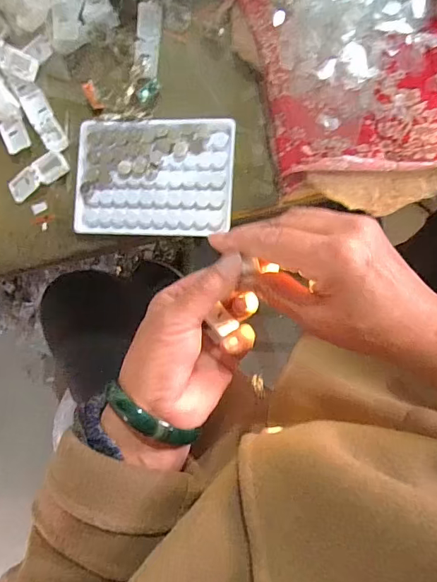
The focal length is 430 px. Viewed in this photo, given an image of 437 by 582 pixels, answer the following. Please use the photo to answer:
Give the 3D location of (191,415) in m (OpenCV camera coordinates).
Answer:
(-0.017, 0.080, 0.273)

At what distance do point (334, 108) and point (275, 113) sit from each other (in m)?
0.04

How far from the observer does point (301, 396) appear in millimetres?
375

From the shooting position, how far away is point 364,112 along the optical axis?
317 mm

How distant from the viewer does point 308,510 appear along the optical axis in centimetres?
19.8

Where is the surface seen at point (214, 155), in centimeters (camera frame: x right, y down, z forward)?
(-0.3, -10.8, 34.4)

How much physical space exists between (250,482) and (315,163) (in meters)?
0.22

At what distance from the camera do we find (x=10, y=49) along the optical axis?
13.83 inches

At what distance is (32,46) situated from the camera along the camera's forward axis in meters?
0.36

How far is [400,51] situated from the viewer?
31.4 centimetres

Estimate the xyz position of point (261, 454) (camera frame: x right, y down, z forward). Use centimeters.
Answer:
(2.3, 8.9, 23.2)

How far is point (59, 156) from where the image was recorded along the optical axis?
357 millimetres

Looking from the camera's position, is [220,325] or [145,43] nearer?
[220,325]

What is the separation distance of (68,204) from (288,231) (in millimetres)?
204

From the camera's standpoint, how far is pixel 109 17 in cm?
35.3

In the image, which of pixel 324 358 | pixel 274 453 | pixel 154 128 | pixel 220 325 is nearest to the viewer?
pixel 274 453

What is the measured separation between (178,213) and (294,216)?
109 millimetres

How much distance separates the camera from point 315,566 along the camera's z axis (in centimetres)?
18.3

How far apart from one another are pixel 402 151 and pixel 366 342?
0.15 metres

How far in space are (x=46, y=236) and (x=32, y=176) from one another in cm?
5.1

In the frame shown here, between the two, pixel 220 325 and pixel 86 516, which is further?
pixel 220 325

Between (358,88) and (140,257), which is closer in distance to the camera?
(358,88)

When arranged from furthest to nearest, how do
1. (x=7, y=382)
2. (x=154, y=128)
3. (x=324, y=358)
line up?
(x=7, y=382)
(x=324, y=358)
(x=154, y=128)
